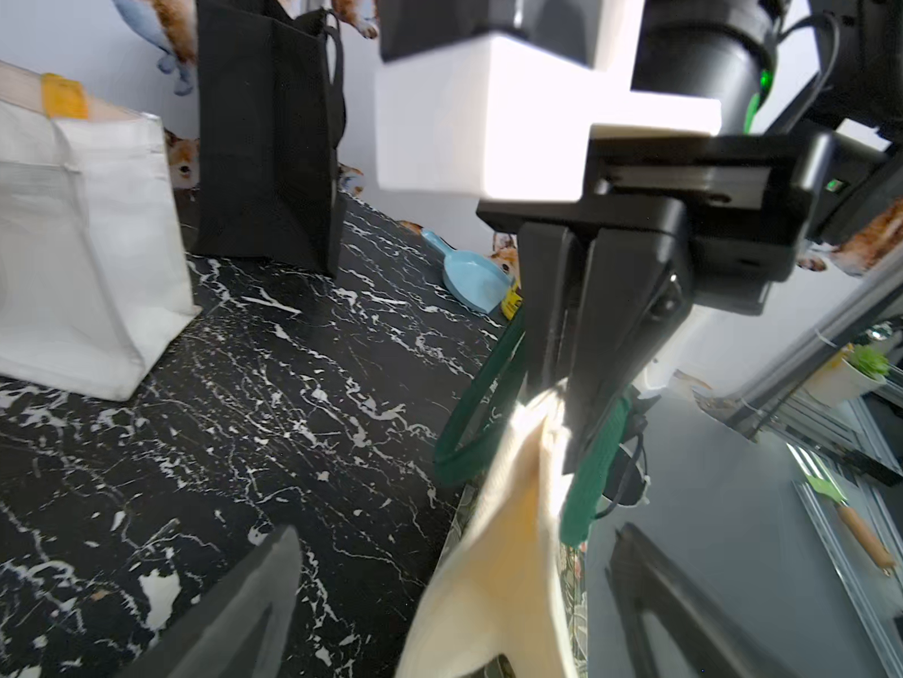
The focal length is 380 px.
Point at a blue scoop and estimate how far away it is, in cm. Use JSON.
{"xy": [476, 281], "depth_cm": 71.6}
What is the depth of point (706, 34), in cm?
11.4
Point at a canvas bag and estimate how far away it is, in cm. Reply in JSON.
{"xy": [55, 189], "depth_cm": 27.0}
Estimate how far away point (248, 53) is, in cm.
44.6
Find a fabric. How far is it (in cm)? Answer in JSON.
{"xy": [273, 109], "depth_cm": 50.0}
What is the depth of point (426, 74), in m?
0.056
